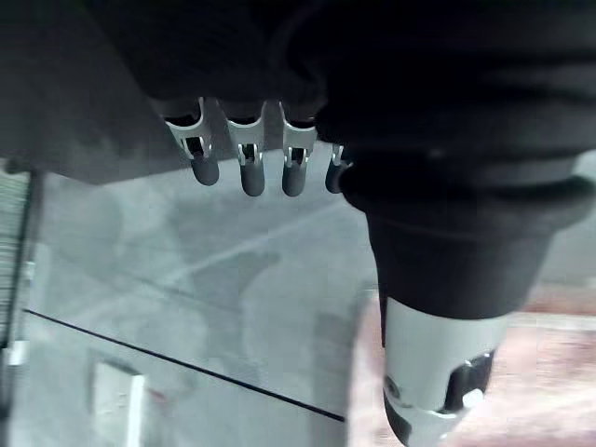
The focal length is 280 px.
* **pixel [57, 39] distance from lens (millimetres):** 124
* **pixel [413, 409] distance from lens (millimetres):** 79
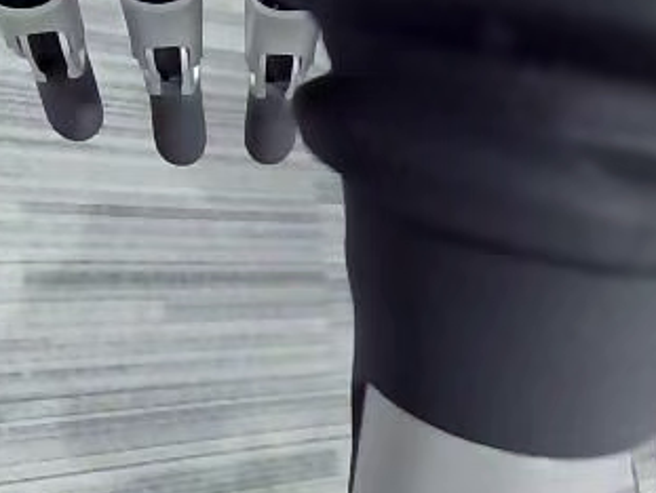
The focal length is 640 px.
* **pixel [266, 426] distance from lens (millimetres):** 685
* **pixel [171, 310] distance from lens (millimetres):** 651
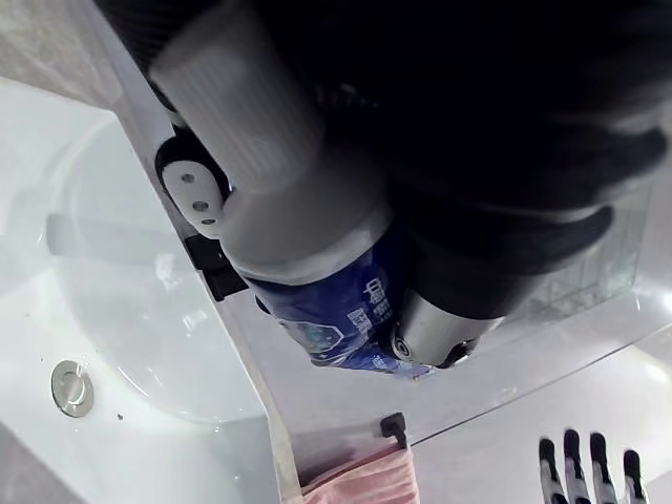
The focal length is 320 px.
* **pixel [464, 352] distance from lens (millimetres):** 92
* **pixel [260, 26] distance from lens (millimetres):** 49
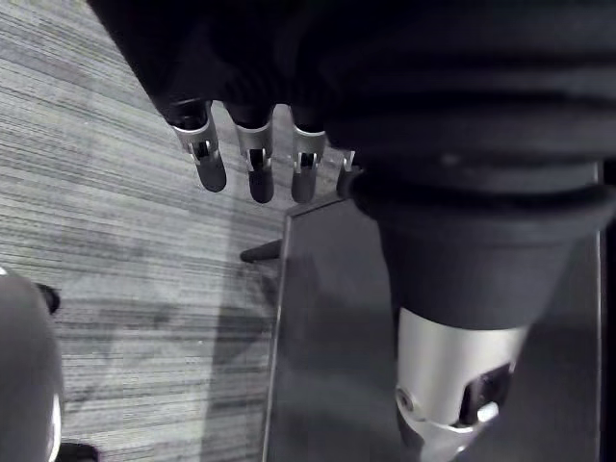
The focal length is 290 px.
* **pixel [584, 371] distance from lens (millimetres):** 154
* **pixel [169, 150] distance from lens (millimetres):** 568
